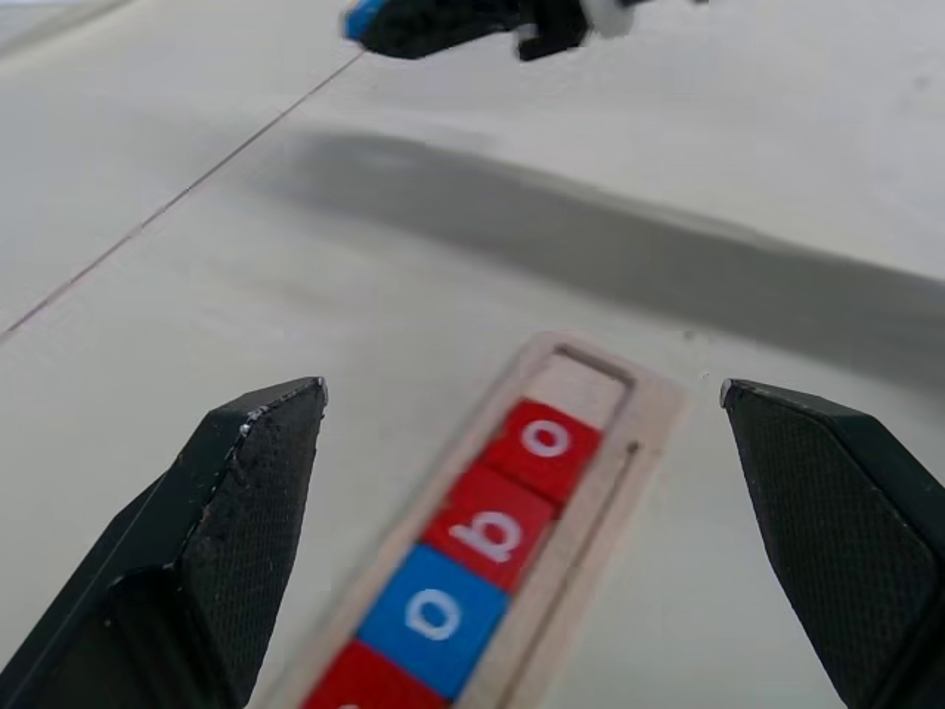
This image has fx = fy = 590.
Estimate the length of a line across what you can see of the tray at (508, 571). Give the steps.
True size ≈ 6.1 cm
Edges: (411, 503), (579, 621)
Size in pixels = sqrt((579 - 411)^2 + (621 - 503)^2) = 205 px
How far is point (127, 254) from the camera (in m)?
0.243
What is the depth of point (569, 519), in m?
0.183
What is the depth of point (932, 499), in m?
0.062
